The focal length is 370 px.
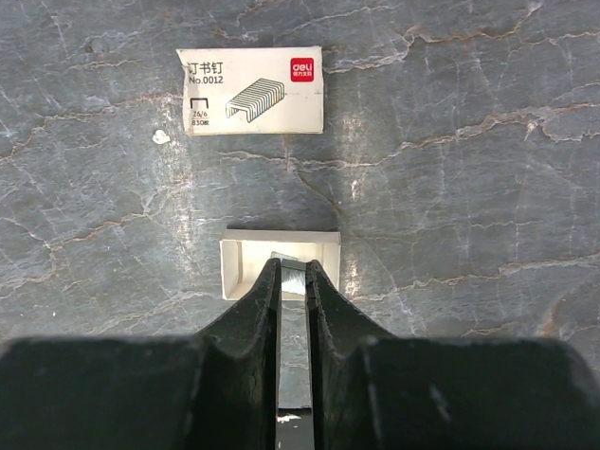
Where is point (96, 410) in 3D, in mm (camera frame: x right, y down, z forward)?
(-17, 15, 30)

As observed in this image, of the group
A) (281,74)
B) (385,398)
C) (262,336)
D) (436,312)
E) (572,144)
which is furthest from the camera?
(436,312)

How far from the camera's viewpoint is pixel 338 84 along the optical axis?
0.15m

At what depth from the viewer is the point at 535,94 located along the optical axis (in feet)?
0.50

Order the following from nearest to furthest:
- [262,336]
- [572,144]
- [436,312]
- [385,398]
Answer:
[385,398], [262,336], [572,144], [436,312]

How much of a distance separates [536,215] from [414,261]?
2.33 inches

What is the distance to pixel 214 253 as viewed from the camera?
177mm

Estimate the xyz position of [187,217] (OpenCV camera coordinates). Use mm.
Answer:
(-52, -3, 171)

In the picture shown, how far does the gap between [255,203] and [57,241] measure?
0.10 metres

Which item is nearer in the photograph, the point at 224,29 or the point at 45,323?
the point at 224,29

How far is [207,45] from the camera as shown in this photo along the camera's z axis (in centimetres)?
14.7

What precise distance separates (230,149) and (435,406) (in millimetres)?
145

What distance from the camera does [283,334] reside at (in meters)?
0.19

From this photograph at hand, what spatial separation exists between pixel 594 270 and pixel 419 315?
8.7cm

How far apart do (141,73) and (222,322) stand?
116mm

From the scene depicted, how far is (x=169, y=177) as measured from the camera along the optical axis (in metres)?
0.17

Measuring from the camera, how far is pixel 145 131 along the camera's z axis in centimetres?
15.8

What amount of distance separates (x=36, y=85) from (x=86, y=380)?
168mm

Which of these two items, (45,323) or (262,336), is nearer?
(262,336)

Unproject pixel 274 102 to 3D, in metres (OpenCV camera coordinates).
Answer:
(-0.010, -0.045, 0.138)

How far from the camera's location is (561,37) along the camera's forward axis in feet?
0.48

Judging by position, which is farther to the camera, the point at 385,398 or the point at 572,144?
the point at 572,144

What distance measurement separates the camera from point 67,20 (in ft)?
0.47
